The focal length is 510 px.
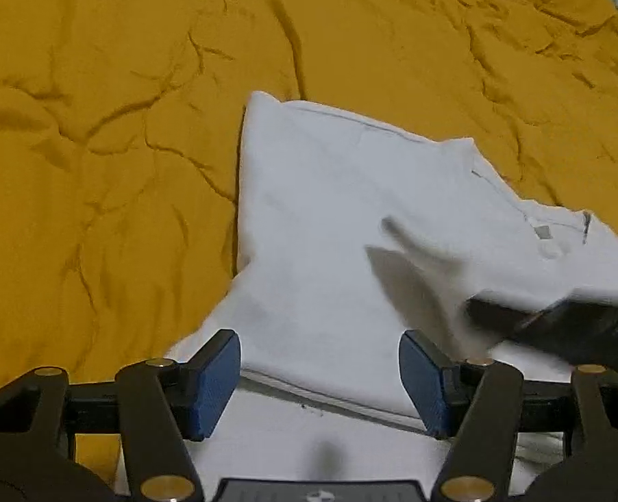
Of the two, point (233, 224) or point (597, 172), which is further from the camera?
point (597, 172)

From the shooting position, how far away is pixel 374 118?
0.413 m

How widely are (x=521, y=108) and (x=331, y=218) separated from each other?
405 millimetres

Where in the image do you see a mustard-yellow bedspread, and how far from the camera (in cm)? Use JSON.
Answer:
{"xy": [8, 70], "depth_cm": 26.6}

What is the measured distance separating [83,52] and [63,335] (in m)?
0.216

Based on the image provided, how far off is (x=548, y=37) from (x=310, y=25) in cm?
68.4

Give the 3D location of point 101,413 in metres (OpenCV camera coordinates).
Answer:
(-0.040, 0.032, 0.089)

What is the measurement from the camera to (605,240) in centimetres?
45.3

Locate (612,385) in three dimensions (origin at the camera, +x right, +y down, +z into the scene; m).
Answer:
(0.060, 0.028, 0.086)

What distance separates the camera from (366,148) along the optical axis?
366mm

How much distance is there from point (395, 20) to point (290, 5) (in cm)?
17.7

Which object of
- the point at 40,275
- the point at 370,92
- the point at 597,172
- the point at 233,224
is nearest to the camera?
the point at 40,275

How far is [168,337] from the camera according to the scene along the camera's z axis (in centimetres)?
21.4

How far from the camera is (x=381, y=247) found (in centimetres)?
30.5

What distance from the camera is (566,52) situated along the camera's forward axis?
905 millimetres

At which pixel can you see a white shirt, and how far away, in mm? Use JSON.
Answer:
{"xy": [351, 207], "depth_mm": 316}

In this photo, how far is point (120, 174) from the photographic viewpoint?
0.263 m

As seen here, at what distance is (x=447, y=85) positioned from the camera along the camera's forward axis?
1.732 feet

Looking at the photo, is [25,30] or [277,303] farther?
[25,30]
